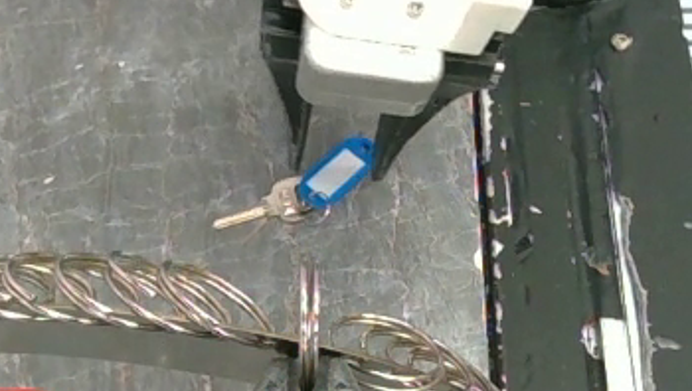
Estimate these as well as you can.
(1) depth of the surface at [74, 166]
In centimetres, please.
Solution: ~45.2 centimetres.
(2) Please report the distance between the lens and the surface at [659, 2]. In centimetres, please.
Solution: ~48.2 centimetres.
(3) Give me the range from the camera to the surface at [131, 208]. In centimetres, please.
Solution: ~43.9 centimetres.
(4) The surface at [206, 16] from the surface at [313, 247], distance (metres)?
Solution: ~0.159 metres.
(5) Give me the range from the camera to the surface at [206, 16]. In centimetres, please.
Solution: ~49.6 centimetres.
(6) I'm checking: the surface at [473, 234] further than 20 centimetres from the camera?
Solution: Yes.
